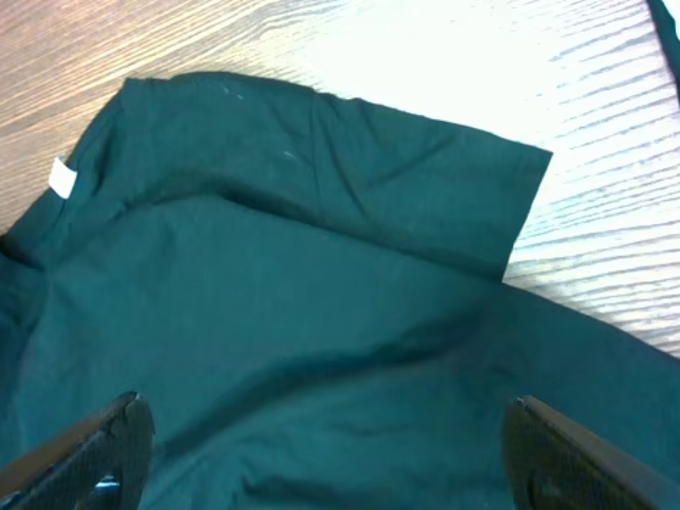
1. The white tag sits on which side of the fingers, left or right?
left
2. How deep is the white tag relative to the fingertips, in the gripper's pointing direction in m?
0.306 meters
